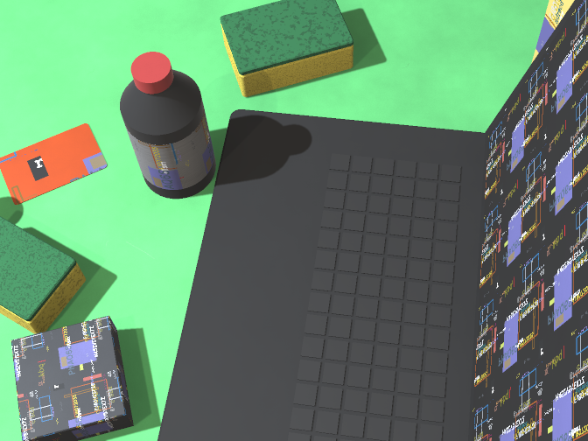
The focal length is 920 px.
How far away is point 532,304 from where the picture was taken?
1.957ft

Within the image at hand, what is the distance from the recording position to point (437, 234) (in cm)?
74.7

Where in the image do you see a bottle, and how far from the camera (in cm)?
(167, 128), 70.5 cm

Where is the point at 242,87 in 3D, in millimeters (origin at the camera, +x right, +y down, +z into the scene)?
(-46, -120, 826)

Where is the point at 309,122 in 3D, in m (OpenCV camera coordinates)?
(0.014, -0.087, 0.810)

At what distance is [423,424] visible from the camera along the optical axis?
670mm

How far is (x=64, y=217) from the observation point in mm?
787

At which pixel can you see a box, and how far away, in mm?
(71, 382), 682 mm

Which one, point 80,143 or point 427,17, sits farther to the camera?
point 427,17

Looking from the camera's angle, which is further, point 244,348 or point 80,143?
point 80,143

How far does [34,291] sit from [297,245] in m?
0.210

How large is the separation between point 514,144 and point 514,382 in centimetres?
19.9

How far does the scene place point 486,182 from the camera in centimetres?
76.0

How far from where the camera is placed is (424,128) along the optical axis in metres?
0.801

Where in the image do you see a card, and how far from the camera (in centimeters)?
(51, 164), 81.4 centimeters

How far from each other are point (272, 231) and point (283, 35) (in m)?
0.189

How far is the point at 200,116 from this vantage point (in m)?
0.726

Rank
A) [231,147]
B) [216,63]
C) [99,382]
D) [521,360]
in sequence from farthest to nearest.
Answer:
[216,63]
[231,147]
[99,382]
[521,360]

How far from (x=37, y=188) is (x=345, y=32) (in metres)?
0.305

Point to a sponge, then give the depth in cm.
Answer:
(13, 272), 72.1 cm

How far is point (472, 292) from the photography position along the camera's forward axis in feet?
2.367
